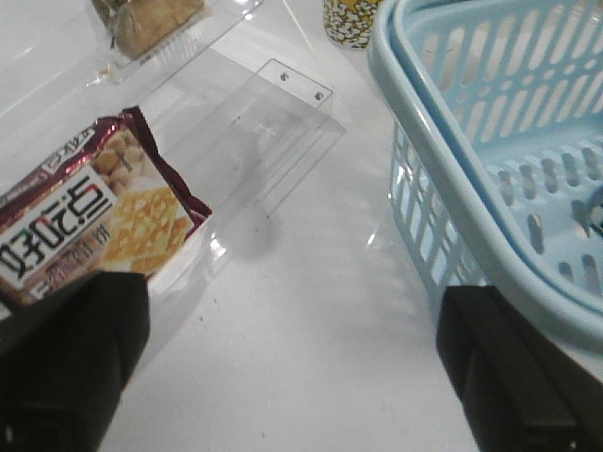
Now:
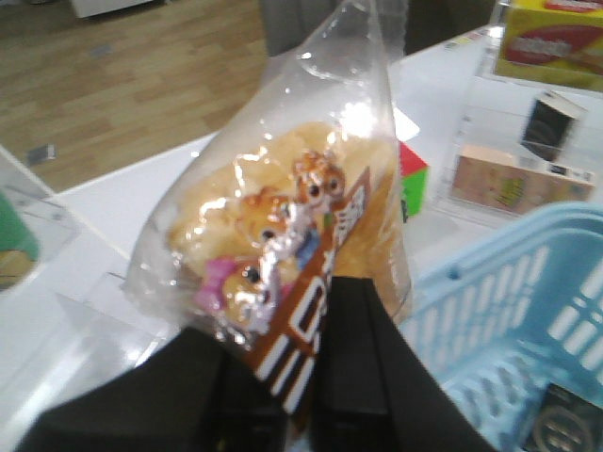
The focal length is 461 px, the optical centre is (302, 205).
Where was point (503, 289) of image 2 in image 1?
out of view
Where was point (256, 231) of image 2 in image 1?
out of view
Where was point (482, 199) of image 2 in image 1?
out of view
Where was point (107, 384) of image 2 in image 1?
on the gripper
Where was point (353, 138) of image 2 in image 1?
out of view
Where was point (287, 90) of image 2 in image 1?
out of view
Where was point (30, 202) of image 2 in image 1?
out of view
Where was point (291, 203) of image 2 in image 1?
out of view
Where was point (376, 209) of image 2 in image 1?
out of view
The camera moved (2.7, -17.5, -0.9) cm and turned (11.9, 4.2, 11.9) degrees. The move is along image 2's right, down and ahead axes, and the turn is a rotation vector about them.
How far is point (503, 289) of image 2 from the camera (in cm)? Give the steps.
Match in image 1: out of view, so can't triangulate
Estimated depth ≈ 41.2 cm
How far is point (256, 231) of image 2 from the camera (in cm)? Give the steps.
Match in image 1: out of view, so can't triangulate
Estimated depth ≈ 8.7 cm
